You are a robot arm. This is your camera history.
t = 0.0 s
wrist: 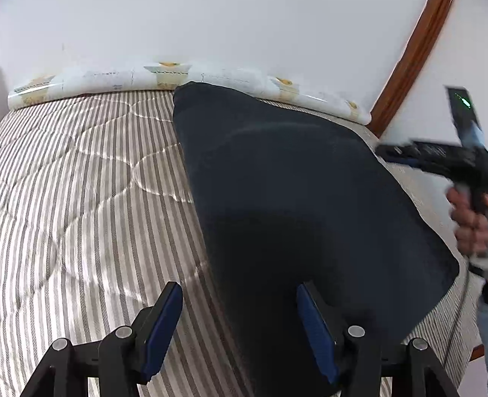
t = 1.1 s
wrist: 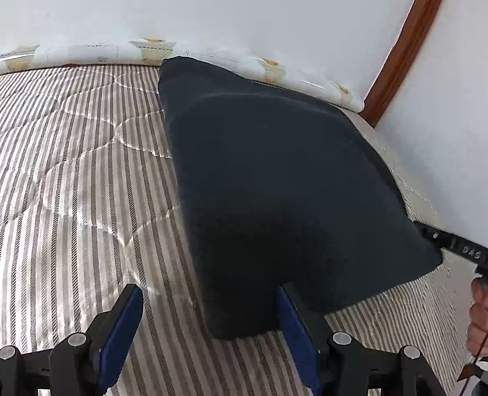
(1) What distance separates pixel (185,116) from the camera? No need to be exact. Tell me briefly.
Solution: Approximately 9 in.
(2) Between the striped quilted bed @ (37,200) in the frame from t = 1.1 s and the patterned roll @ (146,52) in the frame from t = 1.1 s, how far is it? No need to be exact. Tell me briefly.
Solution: Around 13 in, point to point.
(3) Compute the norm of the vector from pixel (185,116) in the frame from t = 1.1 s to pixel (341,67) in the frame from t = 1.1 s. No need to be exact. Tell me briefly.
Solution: Looks like 23 in.
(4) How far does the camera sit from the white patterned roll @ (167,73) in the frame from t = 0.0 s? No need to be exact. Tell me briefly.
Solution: Approximately 13 in.
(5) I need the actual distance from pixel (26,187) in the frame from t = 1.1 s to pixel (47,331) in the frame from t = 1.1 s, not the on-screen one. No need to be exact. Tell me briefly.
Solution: I'd say 5 in.
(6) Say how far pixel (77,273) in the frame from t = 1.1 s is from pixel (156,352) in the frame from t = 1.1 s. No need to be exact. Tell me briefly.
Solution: ~3 in
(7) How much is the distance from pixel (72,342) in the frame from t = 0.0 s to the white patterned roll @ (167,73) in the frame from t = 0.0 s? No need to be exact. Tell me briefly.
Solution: roughly 15 in
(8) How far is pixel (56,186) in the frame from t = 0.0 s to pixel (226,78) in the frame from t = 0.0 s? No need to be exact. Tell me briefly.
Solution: Looks like 13 in.
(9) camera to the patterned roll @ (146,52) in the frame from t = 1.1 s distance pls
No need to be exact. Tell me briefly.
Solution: Close to 14 in.
